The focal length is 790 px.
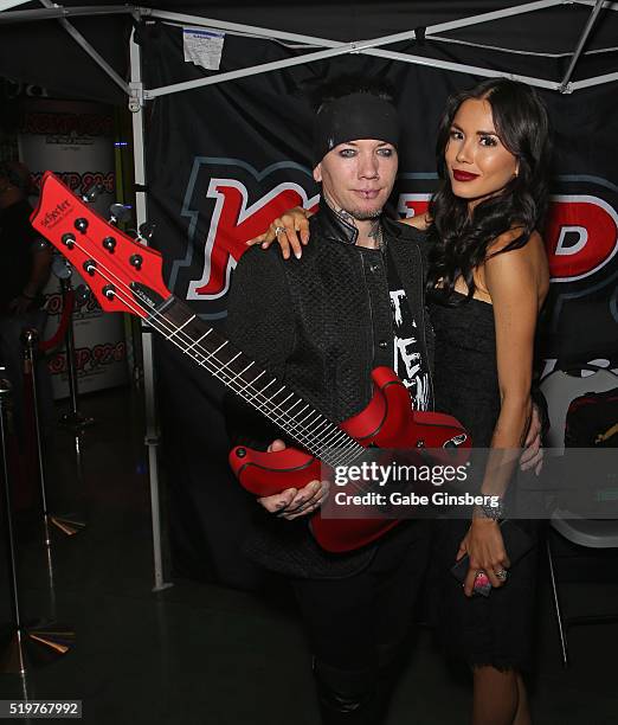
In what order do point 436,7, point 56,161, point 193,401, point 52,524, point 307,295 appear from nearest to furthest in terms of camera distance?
point 307,295, point 436,7, point 193,401, point 52,524, point 56,161

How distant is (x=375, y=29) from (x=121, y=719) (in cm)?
290

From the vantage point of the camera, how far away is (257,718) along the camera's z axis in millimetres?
2980

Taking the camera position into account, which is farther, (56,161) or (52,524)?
(56,161)

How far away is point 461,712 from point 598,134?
2503 millimetres

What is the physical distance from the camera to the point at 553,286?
3652 millimetres

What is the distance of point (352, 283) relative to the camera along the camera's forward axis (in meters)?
2.13

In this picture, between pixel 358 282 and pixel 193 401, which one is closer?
pixel 358 282

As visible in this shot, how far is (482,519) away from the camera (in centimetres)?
218

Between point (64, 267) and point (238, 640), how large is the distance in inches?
90.4

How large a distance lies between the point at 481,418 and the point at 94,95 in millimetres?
2074

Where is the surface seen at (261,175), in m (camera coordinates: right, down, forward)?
(-0.22, -0.84, 3.55)

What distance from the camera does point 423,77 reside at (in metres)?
3.48

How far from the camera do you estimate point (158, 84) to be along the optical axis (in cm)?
346

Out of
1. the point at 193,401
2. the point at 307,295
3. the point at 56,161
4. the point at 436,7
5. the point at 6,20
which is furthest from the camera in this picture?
the point at 56,161

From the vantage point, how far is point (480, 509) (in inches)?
85.8

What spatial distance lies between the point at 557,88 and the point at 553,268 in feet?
2.58

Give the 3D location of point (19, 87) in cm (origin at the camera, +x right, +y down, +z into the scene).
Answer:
(-249, -236, 680)

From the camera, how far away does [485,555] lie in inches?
85.9

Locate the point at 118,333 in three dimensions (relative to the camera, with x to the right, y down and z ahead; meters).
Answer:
(-1.92, -0.29, 8.02)

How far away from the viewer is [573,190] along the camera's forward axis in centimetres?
358

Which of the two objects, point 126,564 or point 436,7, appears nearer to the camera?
point 436,7

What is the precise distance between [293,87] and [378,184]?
1577 mm
